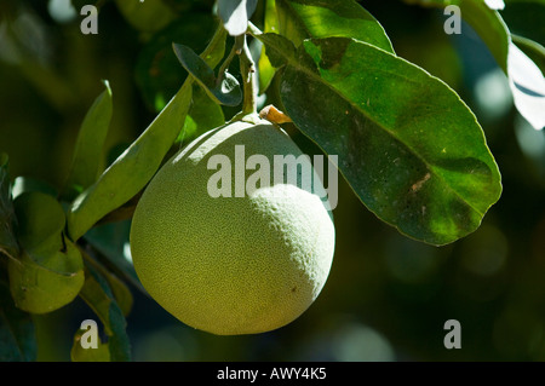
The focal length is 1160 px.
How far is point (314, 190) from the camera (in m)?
0.591
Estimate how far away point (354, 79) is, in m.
0.600
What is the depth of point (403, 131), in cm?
59.9
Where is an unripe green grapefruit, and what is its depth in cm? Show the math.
Location: (233, 237)
Edge pixels: (167, 162), (298, 315)
Size in pixels = sqrt((298 - 167)**2 + (315 - 162)**2) = 201 px
Real size ~ 9.9 cm
Distance from the camera = focal length * real size / size in pixels = 1160 * 9.9 / 201 = 57.1 cm
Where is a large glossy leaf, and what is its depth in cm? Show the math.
Location: (394, 137)
Edge pixels: (258, 35), (481, 219)
Size in pixels = sqrt((481 - 258)**2 + (219 - 35)**2) = 289 px
Real size ~ 15.0 cm
Distance from the camera = focal length * real size / size in pixels = 1160 * 15.0 / 289 = 60.2 cm
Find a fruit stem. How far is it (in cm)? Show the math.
Location: (247, 76)
Edge pixels: (242, 35), (252, 115)
Size in pixels = sqrt((252 - 242)**2 + (115 - 35)**2) = 81 px
Real size ~ 4.3 cm
Distance from the camera = focal length * real size / size in pixels = 1160 * 4.3 / 81 = 61.6 cm
